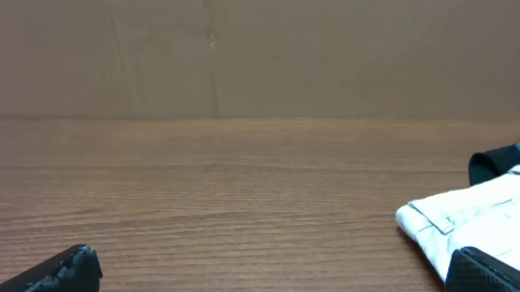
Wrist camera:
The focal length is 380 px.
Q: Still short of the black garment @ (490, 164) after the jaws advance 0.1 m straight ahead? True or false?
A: True
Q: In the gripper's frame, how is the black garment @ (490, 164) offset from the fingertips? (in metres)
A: Right by 0.264 m / down by 0.158 m / forward by 0.327 m
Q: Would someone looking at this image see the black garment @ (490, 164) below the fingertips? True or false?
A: False
